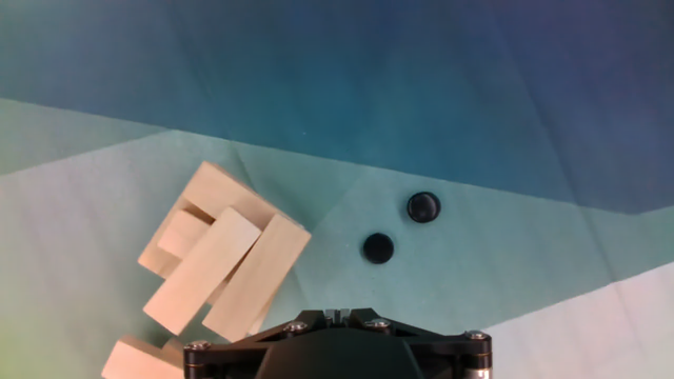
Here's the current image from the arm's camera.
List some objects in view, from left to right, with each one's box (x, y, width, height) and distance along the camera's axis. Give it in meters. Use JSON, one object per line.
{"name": "wooden block", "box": [138, 197, 75, 82], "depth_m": 0.293}
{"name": "wooden block", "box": [144, 207, 116, 128], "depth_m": 0.272}
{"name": "wooden block", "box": [158, 210, 53, 49], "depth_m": 0.284}
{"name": "wooden block", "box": [161, 338, 23, 29], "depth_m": 0.311}
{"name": "wooden block", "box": [182, 162, 98, 68], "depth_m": 0.286}
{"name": "wooden block", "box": [203, 215, 108, 127], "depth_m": 0.277}
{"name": "black round cap", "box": [362, 233, 32, 31], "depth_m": 0.336}
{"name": "black round cap", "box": [408, 192, 33, 31], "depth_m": 0.336}

